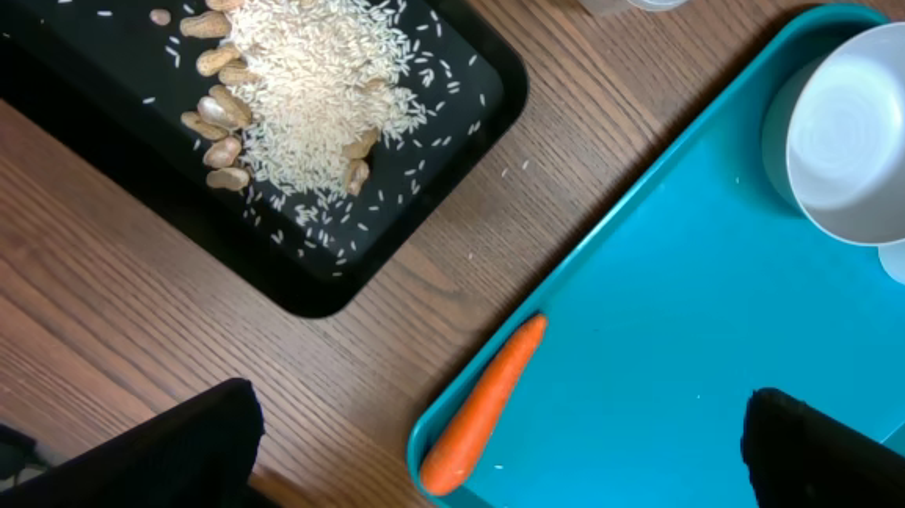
How far must the end effector move forward until its tips are level with the black tray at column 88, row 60, in centimetres? 21.7cm
does the carrot fall within 20cm of gripper tips
Answer yes or no. No
What lateral and vertical jog brings the TCP onto the line toward the black tray, in centimetres? Left by 22.7cm, up by 3.2cm
